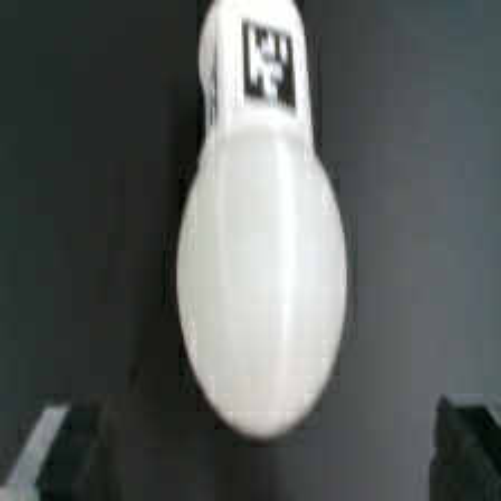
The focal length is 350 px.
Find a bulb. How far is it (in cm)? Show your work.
Position in the image: (262, 256)
Opposite edges: (184, 219), (338, 219)
Apparent size = 338 - 184 = 154 px
Actual size ≈ 4.9 cm
Distance from the camera = focal length * actual size / apparent size = 350 * 4.9 / 154 = 11.1 cm
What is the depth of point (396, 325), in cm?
15.8
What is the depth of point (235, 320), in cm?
10.1
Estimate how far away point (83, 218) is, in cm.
15.8
